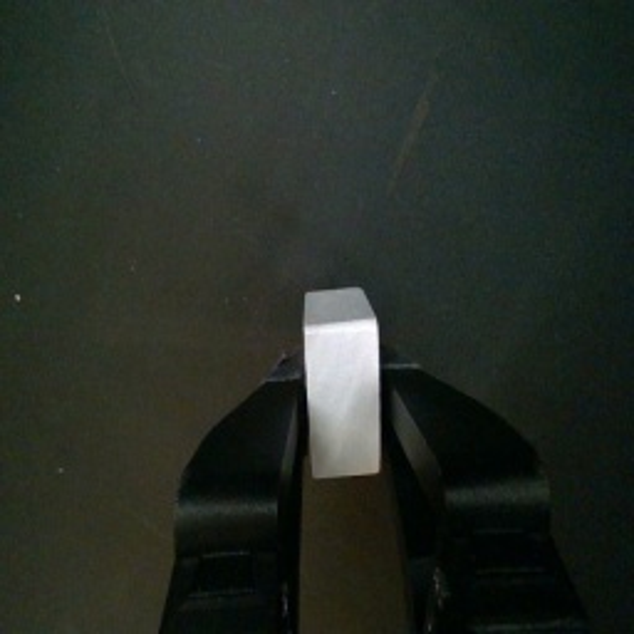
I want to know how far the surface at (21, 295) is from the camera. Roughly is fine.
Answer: 147 mm
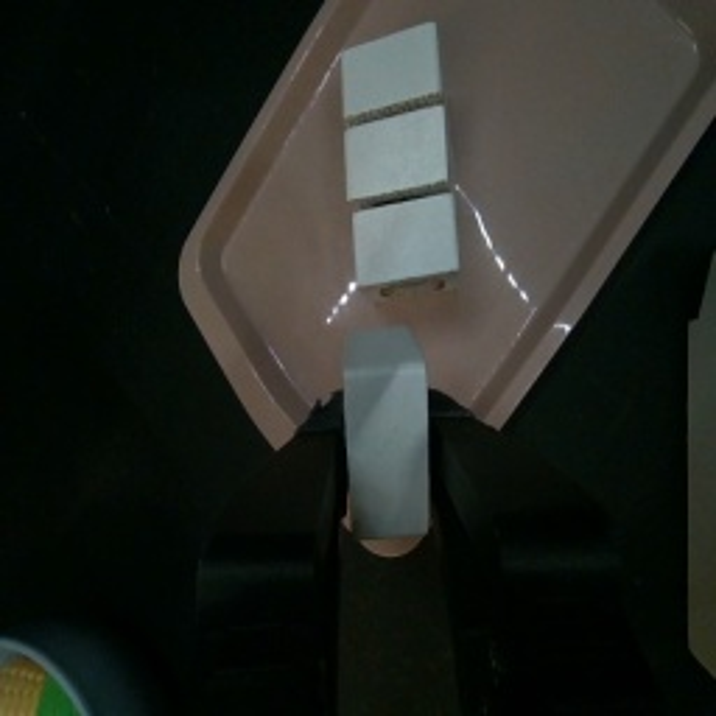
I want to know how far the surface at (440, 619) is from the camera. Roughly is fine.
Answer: 183 mm
